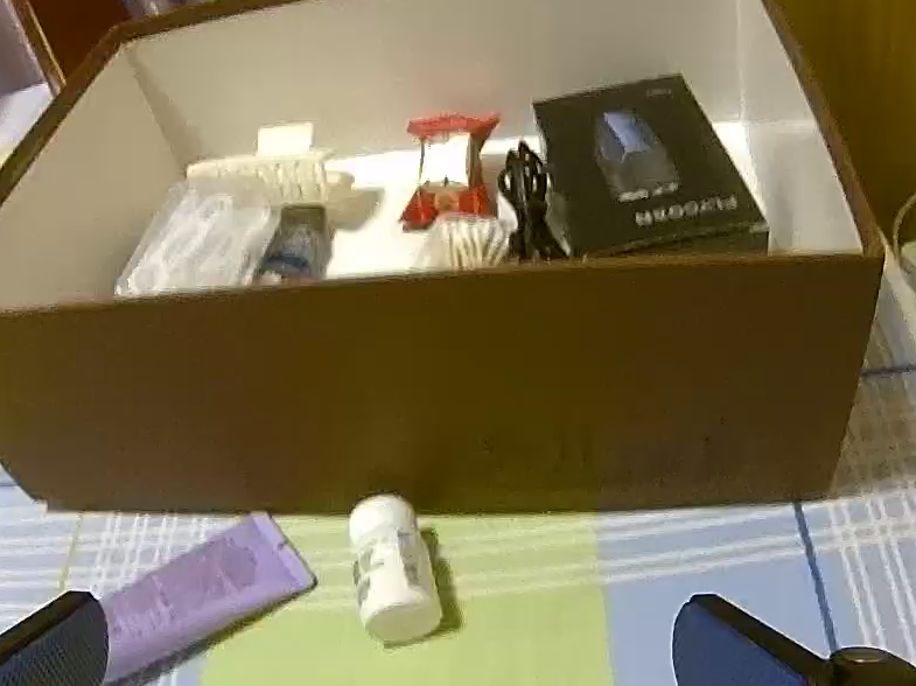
Input: Which side edge of the image, right or left, would the black device box located at (642, 172) reach if pushed sideways along the longest route out?
Output: Left.
Input: By the rule that equal-sized things look smaller with distance, which of two equal-sized objects at these positions would seem smallest, the red snack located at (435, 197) or the white bottle located at (396, 587)?
Output: The red snack.
